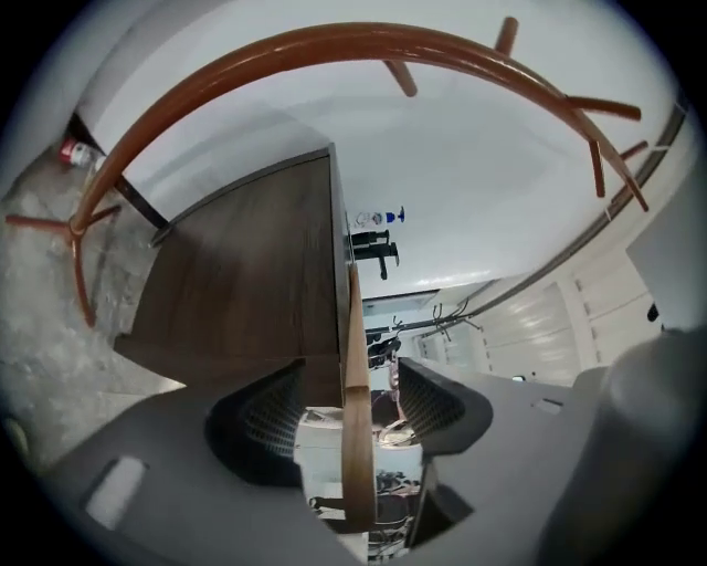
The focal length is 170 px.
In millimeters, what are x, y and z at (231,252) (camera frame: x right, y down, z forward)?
(-195, -46, 230)

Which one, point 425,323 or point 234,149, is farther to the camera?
point 425,323

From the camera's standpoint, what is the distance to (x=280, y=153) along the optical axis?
1.097 ft

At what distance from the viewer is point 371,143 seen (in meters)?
0.344

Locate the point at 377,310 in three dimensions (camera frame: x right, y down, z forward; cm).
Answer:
(35.9, 44.5, 254.2)

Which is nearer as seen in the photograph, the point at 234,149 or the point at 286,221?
the point at 286,221

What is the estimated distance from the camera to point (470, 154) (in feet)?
1.178

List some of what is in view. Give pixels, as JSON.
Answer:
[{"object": "hanger", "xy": [354, 316]}]

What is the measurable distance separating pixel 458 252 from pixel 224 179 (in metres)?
1.059

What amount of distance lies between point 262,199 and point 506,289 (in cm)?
253.5

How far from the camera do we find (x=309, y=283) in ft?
0.598

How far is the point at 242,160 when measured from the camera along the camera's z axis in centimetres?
32.7

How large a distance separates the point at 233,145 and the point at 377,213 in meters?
0.421

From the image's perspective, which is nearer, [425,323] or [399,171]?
[399,171]

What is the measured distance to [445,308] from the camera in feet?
9.000

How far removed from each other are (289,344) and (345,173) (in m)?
0.446

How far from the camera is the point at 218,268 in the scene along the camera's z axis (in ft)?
0.732

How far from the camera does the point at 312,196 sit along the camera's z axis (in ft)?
0.808
